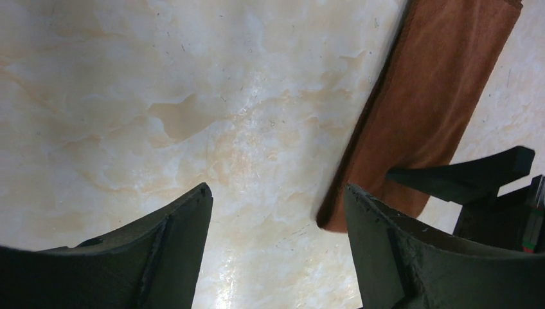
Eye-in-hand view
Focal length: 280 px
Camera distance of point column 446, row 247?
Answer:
7.0 cm
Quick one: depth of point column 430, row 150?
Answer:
31.3 cm
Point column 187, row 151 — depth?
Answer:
19.5 cm
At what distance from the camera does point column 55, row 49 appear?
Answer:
14.4 cm
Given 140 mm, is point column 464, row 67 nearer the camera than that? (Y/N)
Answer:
N
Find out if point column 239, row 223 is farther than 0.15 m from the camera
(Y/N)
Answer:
Y
